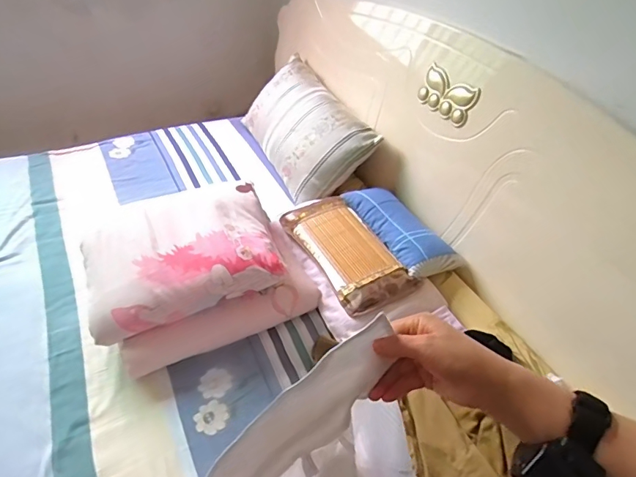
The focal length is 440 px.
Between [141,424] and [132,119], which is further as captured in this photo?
[132,119]

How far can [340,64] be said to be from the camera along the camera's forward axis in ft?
5.29

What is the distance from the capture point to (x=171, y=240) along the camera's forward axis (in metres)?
1.08

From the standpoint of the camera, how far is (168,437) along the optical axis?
932mm

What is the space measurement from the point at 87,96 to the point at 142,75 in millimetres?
297

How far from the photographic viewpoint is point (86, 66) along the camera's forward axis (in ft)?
7.25

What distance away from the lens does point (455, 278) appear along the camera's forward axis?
124.8 cm

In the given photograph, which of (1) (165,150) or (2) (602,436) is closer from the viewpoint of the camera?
(2) (602,436)

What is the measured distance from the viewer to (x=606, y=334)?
106.2 centimetres

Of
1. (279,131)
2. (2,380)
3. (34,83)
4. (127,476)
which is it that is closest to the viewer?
(127,476)

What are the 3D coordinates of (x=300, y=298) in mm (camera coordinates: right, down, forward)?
(-47, 157, 1170)

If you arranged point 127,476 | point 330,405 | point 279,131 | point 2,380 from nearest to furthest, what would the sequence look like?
1. point 330,405
2. point 127,476
3. point 2,380
4. point 279,131

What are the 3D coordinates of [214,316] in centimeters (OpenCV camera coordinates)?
(-25.7, 19.3, 109.9)

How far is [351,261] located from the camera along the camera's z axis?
1185 millimetres

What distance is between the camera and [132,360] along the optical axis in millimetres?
1009

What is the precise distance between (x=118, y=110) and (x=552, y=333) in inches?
89.27

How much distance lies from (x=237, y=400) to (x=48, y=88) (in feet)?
6.45

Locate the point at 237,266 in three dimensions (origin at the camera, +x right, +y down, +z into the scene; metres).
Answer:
(-0.189, 0.066, 1.038)

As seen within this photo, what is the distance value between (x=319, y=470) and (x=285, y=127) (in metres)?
1.33

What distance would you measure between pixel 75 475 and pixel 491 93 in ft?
4.13

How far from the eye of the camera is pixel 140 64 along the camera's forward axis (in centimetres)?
231.9

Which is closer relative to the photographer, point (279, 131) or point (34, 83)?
point (279, 131)

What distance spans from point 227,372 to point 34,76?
6.253ft
